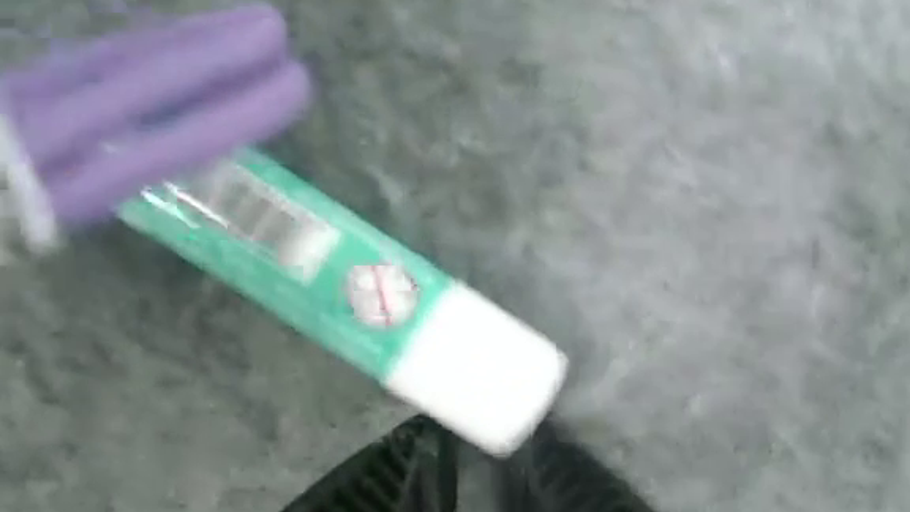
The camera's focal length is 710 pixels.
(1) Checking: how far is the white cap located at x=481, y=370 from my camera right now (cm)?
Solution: about 10.8 cm
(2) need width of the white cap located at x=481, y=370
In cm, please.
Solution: about 2.3 cm
